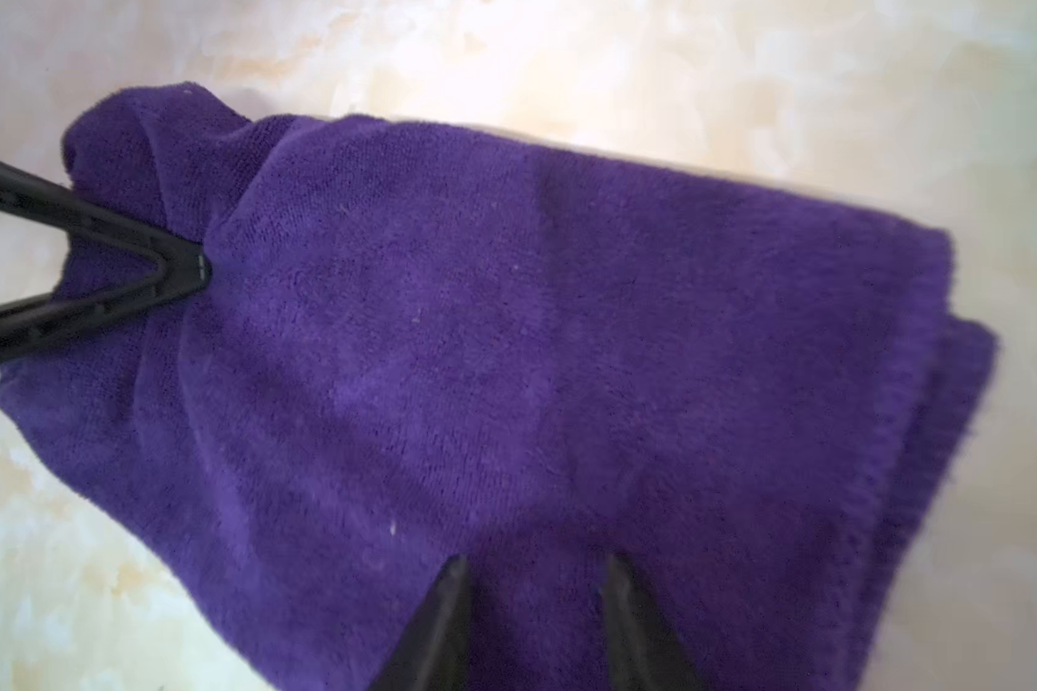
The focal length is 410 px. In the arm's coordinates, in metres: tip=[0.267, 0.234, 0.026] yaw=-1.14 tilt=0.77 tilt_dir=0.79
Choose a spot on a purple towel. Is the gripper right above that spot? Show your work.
Purple towel: at (519, 355)
Spot straight below the gripper: (537, 572)
Error right in the picture ~ -0.003 m
Error up in the picture ~ 0.050 m
Picture right, in the arm's axes = (cos(yaw), sin(yaw)) = (cos(-1.14), sin(-1.14)) = (0.418, -0.909)
Picture up, in the arm's axes = (-sin(yaw), cos(yaw)) = (0.909, 0.418)
Move = error right * picture right + error up * picture up = -0.003 * (0.418, -0.909) + 0.050 * (0.909, 0.418) = (0.044, 0.024) m
Target = tip + move = (0.267, 0.234) + (0.044, 0.024) = (0.311, 0.258) m
Distance to move = sqrt(0.044**2 + 0.024**2) = 0.050 m
Lined up (within 0.02 m)? 0.050 >= 0.02, so no
